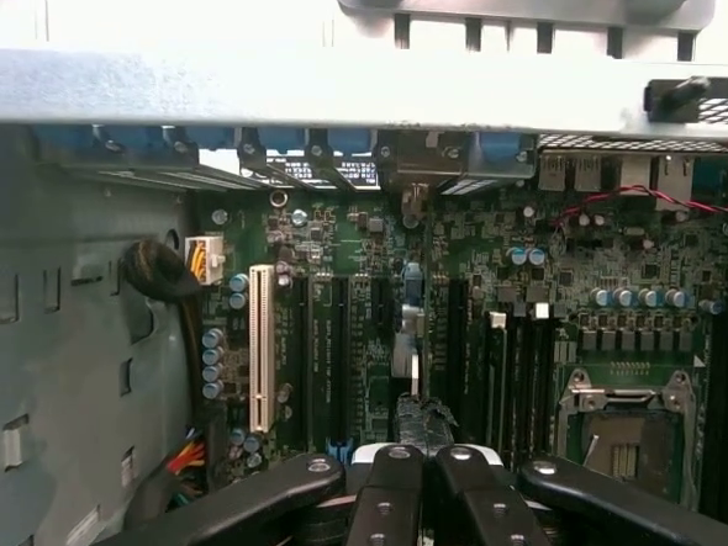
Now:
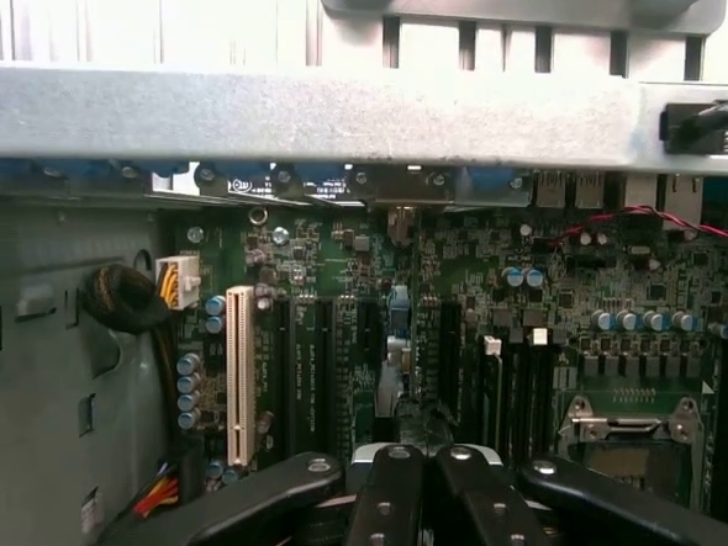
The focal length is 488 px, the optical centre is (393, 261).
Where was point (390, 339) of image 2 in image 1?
[405, 307]
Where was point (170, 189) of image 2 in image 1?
[212, 164]
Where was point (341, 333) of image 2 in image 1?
[355, 309]
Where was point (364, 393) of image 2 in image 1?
[377, 366]
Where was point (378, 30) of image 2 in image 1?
[390, 26]
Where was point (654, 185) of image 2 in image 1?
[648, 169]
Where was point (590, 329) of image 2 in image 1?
[588, 306]
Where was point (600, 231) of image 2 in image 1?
[597, 213]
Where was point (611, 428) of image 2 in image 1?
[608, 399]
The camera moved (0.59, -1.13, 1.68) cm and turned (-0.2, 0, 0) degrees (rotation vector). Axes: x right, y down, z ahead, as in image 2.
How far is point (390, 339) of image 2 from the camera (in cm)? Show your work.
In image 1: (405, 307)
Lens distortion: small
With the camera's turn undone = (405, 307) rotated by (0.2, 0, 0) degrees = (405, 305)
Parallax in y = 305 - 339 = -34 px
Pixels from centre = 305 - 261 = 44 px
Depth = (focal length * move down - pixels from centre * move ahead) / parallax = (488 * (-1.13) - 44 * 1.68) / (-34) = (-551.44 - 73.92) / (-34) = -625.36 / (-34) = 18.4 cm
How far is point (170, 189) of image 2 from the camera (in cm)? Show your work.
In image 1: (212, 164)
Lens distortion: small
With the camera's turn undone = (212, 164) rotated by (0.2, 0, 0) degrees = (212, 162)
Parallax in x = 212 - 170 = 42 px
Pixels from centre = 212 - 393 = -181 px
Depth = (focal length * move right - pixels from centre * move ahead) / parallax = (488 * 0.59 - (-181) * 1.68) / 42 = (287.92 - (-304.08)) / 42 = 592 / 42 = 14.1 cm
